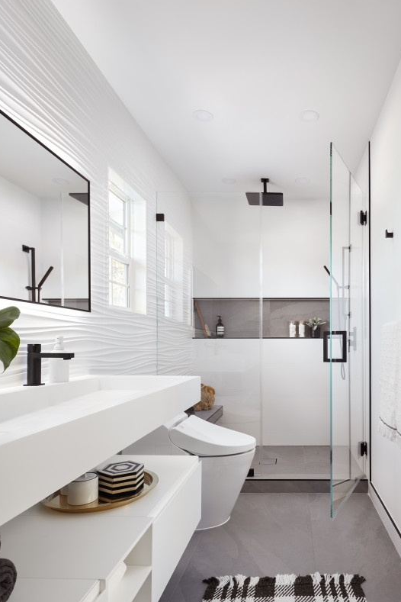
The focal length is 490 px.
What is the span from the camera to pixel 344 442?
2991 mm

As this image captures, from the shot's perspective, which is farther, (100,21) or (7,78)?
(100,21)

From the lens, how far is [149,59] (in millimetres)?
2469

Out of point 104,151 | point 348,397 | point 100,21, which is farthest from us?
point 348,397

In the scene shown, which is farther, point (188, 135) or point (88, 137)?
point (188, 135)

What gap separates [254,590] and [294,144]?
280cm

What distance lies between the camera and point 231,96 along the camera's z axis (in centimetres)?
283

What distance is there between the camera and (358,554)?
2416mm

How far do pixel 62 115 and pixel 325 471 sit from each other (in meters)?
2.92

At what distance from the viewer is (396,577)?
2.17 metres

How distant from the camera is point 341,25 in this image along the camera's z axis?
2.20m

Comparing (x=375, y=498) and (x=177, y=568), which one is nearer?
(x=177, y=568)

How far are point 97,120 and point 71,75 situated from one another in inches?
12.5

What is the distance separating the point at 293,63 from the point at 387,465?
2.29m

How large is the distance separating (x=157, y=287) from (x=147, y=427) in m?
1.98

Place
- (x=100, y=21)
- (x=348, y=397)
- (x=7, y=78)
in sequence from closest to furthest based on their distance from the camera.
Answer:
1. (x=7, y=78)
2. (x=100, y=21)
3. (x=348, y=397)

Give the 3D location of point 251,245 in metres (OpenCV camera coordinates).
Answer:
(0.37, -0.40, 3.46)

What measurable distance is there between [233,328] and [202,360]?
32 centimetres

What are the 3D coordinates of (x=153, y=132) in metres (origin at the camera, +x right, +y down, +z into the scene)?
(-0.32, -1.14, 3.32)

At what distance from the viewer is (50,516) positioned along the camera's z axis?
5.31 ft

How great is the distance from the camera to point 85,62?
2.40 meters

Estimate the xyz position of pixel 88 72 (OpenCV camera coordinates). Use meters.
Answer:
(-0.56, -1.13, 2.44)

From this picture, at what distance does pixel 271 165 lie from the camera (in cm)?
387
